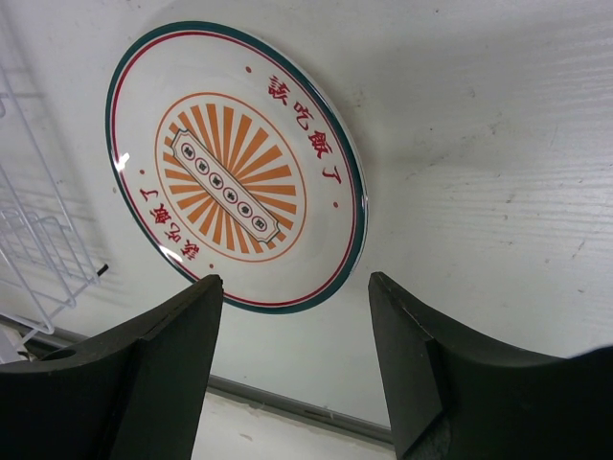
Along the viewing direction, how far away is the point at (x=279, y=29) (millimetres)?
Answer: About 183 mm from the camera.
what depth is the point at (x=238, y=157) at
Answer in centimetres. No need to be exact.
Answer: Roughly 22 cm.
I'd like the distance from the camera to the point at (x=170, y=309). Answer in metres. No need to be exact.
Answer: Close to 0.11 m.
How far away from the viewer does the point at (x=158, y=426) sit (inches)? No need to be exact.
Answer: The depth is 3 in.
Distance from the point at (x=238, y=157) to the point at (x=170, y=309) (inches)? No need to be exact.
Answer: Close to 5 in.
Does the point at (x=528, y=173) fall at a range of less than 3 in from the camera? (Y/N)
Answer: N
